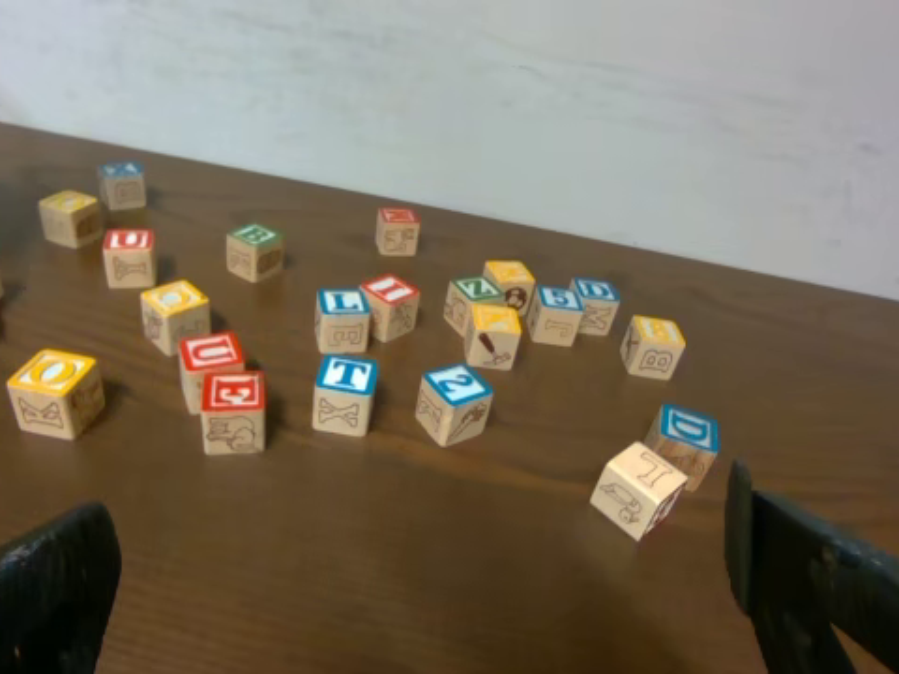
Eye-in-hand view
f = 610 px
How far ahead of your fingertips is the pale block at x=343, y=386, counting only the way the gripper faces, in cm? Only counting the approach direction, the pale block at x=343, y=386 is forward of the fingertip plane by 20.1cm.
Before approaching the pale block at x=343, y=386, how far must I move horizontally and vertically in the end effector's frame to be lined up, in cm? In the gripper's own frame, pointing the fingers straight at the pale block at x=343, y=386 calls for a shift of 3.8cm to the left and 8.3cm down.
